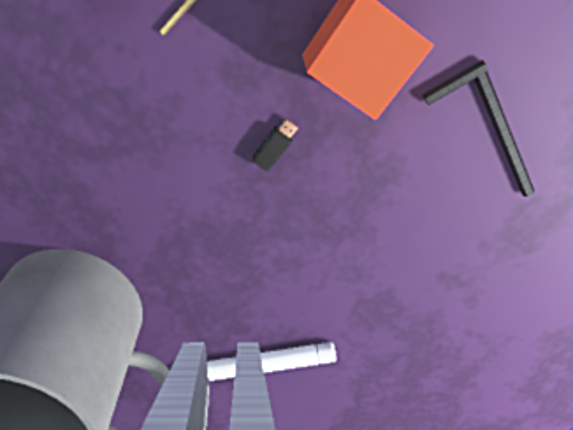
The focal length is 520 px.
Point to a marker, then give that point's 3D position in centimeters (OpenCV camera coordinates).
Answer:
(276, 360), at (-0.7, 10.0, 34.8)

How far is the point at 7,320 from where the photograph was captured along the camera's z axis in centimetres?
25.3

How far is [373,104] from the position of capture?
0.792 ft

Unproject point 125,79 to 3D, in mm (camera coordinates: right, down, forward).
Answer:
(-83, -69, 270)

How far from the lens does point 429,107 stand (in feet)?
0.929

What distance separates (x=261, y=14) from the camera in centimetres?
25.9

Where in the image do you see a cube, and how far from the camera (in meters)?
(364, 51), 0.231 meters

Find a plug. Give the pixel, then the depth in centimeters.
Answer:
(275,146), 28.1 centimeters

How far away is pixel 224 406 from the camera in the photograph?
0.383m

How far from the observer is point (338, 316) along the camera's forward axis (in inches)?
13.63

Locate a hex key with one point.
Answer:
(494, 116)

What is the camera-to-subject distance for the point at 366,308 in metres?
0.344

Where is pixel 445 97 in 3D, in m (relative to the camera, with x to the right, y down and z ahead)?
(0.082, -0.061, 0.281)

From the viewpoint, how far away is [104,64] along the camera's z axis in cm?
26.6

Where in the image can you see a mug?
(48,346)
